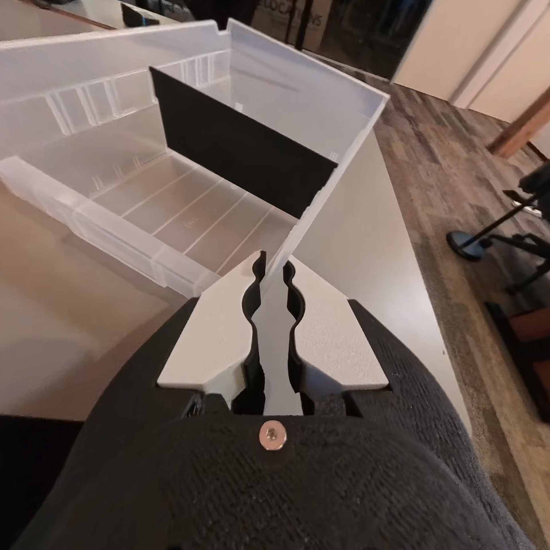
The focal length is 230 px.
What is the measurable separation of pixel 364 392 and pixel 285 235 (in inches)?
7.79

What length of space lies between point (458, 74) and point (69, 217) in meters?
4.730

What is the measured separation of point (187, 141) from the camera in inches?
9.26

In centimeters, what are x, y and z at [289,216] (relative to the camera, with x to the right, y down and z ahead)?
(1.7, -6.6, 26.0)

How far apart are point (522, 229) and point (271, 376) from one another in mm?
2636

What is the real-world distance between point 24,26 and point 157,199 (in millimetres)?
422

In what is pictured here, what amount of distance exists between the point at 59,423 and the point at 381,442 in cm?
17.3

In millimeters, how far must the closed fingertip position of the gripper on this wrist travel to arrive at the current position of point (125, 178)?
195

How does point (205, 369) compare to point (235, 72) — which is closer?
point (205, 369)

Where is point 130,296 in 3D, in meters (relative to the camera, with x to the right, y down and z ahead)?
(-0.111, 0.016, 0.177)

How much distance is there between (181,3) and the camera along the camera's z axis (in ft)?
8.209

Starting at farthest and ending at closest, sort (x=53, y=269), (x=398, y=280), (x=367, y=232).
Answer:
(x=367, y=232) > (x=398, y=280) > (x=53, y=269)

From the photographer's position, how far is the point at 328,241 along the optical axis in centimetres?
26.1

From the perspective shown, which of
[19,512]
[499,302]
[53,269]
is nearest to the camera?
[19,512]

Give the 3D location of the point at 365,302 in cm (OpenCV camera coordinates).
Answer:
(8.9, 2.7, 22.8)

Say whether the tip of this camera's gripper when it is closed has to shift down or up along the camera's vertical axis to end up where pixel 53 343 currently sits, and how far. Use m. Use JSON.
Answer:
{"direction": "down", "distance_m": 0.058}

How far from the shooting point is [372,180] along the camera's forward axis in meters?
0.353

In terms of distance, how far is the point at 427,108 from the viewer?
9.750ft

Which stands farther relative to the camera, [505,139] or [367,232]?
[505,139]

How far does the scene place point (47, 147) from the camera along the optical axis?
0.177 m

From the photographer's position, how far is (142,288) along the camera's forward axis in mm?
183

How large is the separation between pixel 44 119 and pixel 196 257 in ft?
0.473

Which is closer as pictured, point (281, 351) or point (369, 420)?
point (369, 420)

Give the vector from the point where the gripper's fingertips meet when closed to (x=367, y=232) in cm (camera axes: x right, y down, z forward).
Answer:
(11.4, -3.9, 13.2)

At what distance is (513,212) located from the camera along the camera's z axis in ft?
4.224

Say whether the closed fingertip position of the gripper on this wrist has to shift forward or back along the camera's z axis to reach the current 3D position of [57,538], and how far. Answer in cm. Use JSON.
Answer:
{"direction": "back", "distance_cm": 11.5}

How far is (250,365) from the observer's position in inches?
2.80
